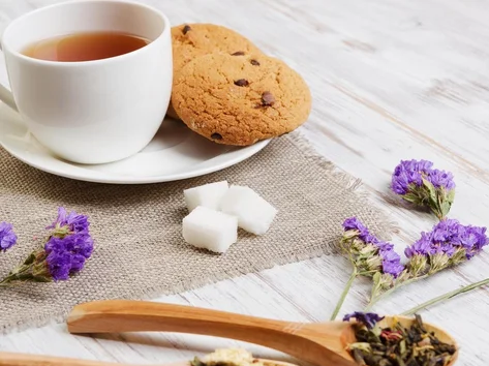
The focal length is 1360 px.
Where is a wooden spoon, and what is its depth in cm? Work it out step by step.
Position in the image: (247, 331)
Edges: (73, 309), (452, 362)
Apparent size = sqrt((452 - 73)^2 + (362 - 309)^2) = 383 px
True size ≈ 15.2 cm
Depth = focal length * true size / apparent size = 1360 * 15.2 / 383 = 54.0 cm
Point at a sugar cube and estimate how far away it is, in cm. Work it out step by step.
Position in the image: (248, 209)
Edges: (226, 192), (270, 224)
Apparent size = sqrt((270 - 226)^2 + (224 - 192)^2) = 54 px
True size ≈ 2.5 cm
Depth = focal length * true size / apparent size = 1360 * 2.5 / 54 = 63.0 cm
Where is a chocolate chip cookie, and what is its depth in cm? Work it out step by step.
Position in the image: (240, 97)
Edges: (173, 93), (310, 102)
Apparent size = sqrt((310 - 173)^2 + (102 - 93)^2) = 137 px
True size ≈ 6.6 cm
Depth = focal length * true size / apparent size = 1360 * 6.6 / 137 = 65.5 cm
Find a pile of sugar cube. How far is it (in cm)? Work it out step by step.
Position in the image: (223, 215)
Edges: (183, 221), (277, 210)
Apparent size = sqrt((277 - 183)^2 + (221 - 210)^2) = 95 px
True size ≈ 4.3 cm
Depth = focal length * true size / apparent size = 1360 * 4.3 / 95 = 61.6 cm
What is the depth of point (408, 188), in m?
0.652
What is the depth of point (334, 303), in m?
0.584
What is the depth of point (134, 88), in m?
0.629
